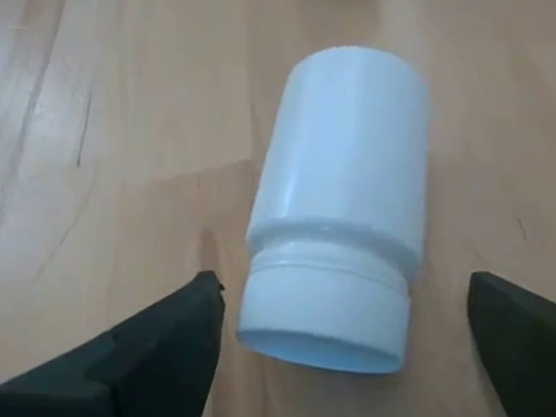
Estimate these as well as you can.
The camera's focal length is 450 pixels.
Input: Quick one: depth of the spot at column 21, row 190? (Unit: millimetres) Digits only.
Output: 175
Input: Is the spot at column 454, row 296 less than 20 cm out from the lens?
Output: Yep.
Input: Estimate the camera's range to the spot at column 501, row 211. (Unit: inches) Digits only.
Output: 4.7
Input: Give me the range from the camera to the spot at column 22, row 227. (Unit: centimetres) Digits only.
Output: 16.5
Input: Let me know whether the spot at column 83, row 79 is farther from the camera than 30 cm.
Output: Nope.
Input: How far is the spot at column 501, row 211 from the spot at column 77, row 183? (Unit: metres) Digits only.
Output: 0.145
